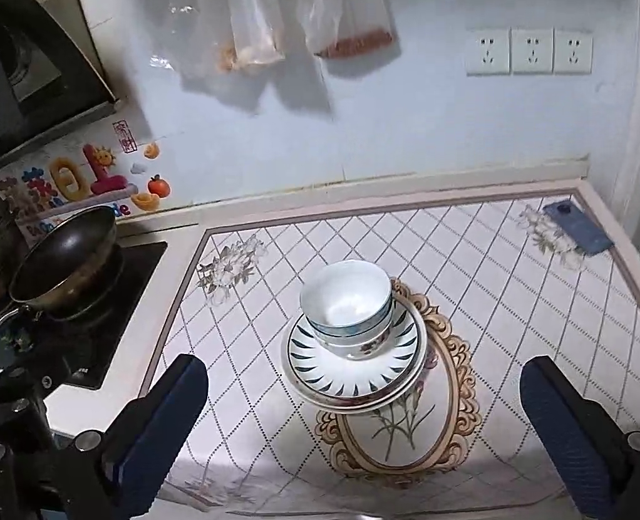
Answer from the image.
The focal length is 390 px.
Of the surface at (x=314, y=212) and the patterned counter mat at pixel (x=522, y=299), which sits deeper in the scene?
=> the surface at (x=314, y=212)
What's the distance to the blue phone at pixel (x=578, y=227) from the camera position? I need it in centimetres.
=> ~60.0 cm
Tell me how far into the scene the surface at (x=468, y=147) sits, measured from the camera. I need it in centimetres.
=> ~72.0 cm
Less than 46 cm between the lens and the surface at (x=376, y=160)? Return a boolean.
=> false
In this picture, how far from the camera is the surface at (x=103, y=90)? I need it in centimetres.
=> ~60.0 cm
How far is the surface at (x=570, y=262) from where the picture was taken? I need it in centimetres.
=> ~56.0 cm
